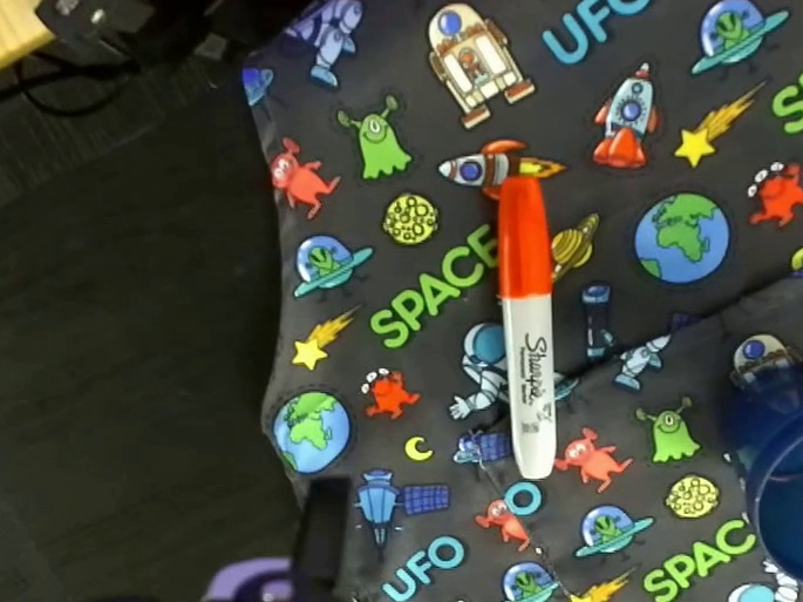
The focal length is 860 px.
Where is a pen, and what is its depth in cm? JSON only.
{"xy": [531, 381], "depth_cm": 38.7}
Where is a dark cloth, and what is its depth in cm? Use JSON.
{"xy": [703, 370], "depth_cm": 39.2}
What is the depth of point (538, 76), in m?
0.36
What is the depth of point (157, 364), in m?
0.41
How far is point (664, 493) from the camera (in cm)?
41.9
